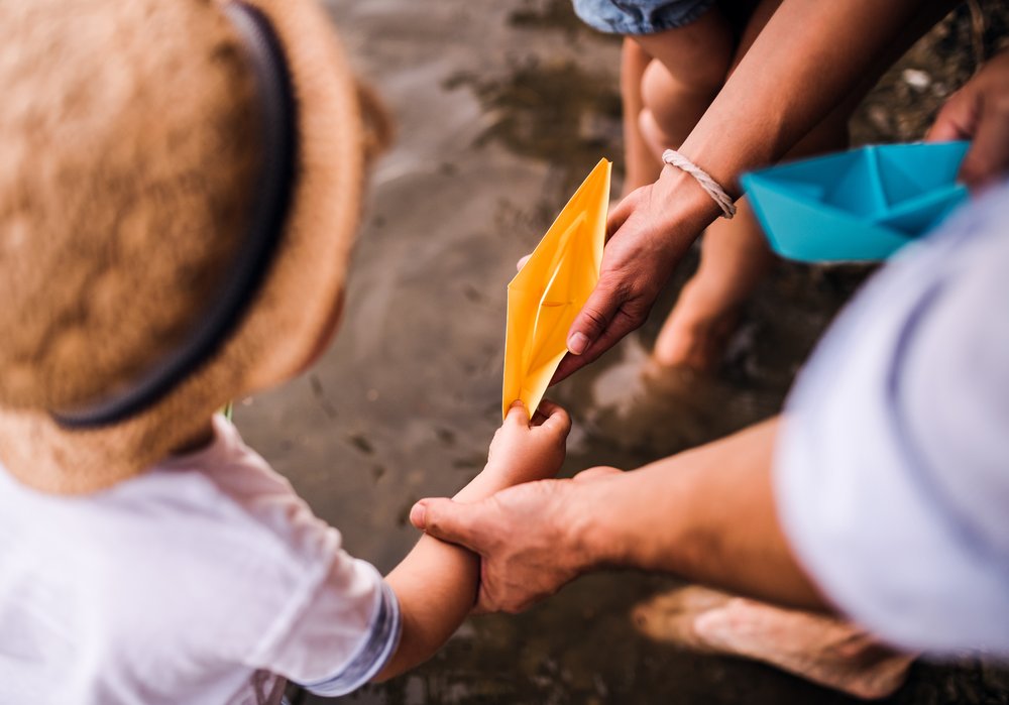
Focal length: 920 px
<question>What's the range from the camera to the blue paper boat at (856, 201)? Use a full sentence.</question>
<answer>The blue paper boat at (856, 201) is at a depth of 72.1 centimetres.</answer>
